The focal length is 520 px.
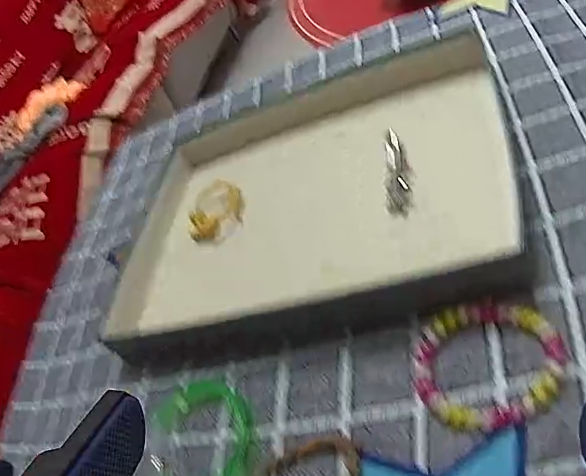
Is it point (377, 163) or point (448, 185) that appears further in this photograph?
point (377, 163)

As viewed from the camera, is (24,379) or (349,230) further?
(24,379)

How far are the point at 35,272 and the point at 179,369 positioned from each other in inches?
31.81

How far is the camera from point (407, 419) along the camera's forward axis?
0.752 feet

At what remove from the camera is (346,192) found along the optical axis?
1.147 ft

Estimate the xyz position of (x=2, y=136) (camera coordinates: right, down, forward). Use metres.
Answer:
(-1.010, -0.346, 1.562)

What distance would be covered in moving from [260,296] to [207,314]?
4.5cm

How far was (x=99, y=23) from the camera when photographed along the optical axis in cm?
205.1

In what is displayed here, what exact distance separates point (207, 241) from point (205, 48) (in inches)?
66.78

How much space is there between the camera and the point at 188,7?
1.791m

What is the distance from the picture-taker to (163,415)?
0.318 metres

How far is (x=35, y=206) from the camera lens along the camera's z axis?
1091mm

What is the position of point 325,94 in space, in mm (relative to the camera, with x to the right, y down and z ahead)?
(24, -116, 410)

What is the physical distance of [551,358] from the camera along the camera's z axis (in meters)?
0.203

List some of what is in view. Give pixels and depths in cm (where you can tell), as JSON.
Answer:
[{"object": "silver hair clip", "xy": [398, 172], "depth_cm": 32.8}, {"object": "shallow tray", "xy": [325, 310], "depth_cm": 26.8}, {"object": "yellow bracelet", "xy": [217, 213]}, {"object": "green bangle", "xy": [204, 455]}]

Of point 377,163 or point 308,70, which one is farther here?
point 308,70

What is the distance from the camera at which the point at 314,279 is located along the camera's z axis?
0.314 meters

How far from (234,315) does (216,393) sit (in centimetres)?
5.7
